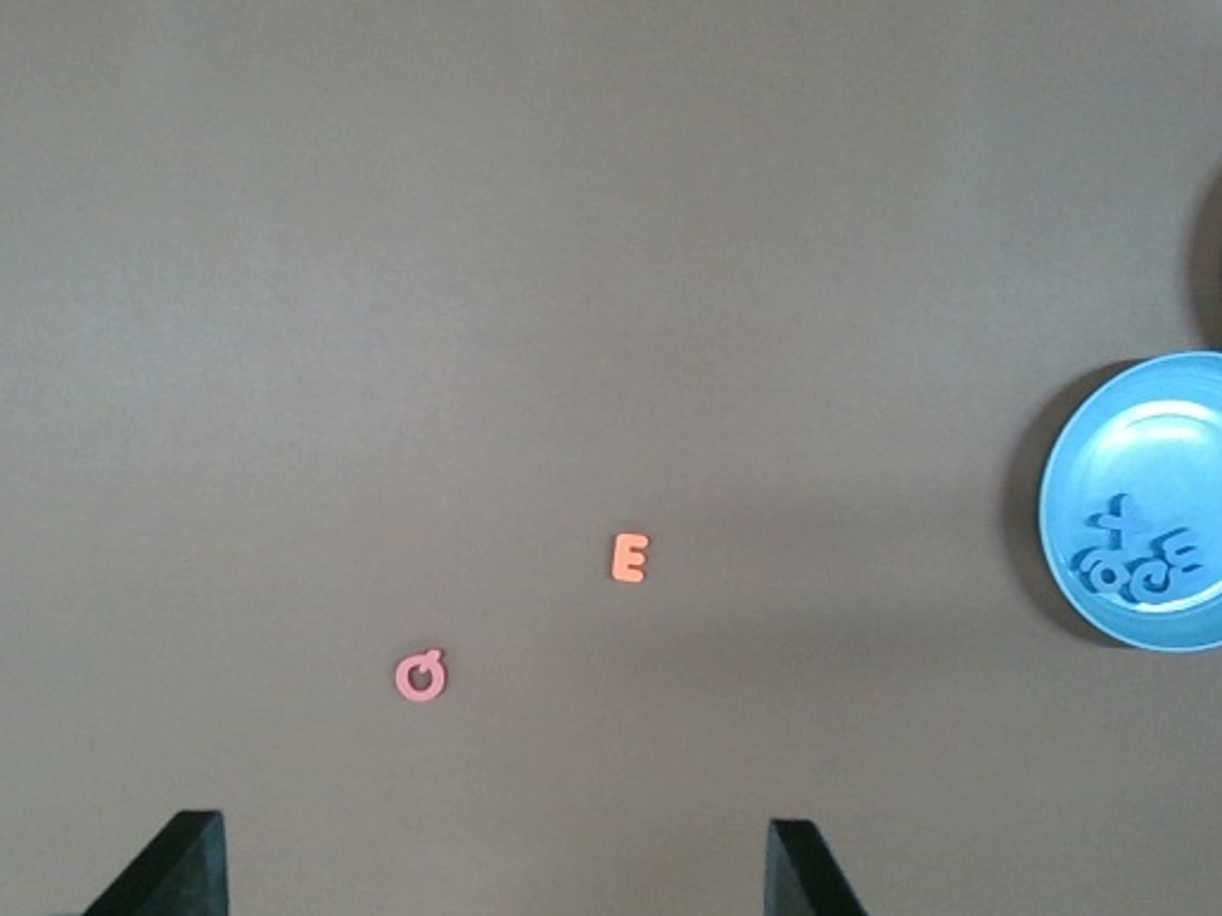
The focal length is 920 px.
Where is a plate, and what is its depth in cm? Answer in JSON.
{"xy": [1173, 499], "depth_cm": 61.9}
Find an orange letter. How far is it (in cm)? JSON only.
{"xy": [629, 546], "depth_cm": 61.7}
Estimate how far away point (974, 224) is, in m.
0.60
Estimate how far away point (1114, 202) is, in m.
0.60
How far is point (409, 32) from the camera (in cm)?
58.7
